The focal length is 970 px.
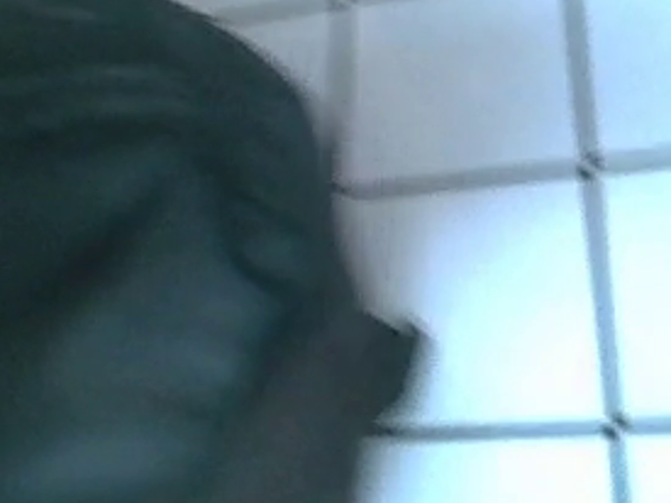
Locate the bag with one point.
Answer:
(10,343)

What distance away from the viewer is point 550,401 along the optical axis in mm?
340

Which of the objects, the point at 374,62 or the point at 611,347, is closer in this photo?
the point at 611,347

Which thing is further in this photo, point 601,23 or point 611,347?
point 601,23

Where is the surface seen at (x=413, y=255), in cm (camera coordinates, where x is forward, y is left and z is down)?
(37.7, -3.0, 0.1)

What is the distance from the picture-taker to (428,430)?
347 mm

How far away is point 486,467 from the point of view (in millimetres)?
336

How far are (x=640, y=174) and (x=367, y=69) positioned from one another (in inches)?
4.91

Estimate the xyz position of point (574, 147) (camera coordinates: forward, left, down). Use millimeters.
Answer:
(377, -93, -40)

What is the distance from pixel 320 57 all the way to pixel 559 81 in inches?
4.17

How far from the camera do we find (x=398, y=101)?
0.41m

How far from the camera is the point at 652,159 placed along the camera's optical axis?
0.36m

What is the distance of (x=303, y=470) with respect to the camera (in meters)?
0.28

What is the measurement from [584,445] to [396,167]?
133 millimetres

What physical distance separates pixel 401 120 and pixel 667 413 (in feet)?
0.51

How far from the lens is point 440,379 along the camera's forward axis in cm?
35.4

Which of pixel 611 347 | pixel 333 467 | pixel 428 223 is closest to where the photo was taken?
pixel 333 467

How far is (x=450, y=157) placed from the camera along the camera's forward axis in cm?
39.0
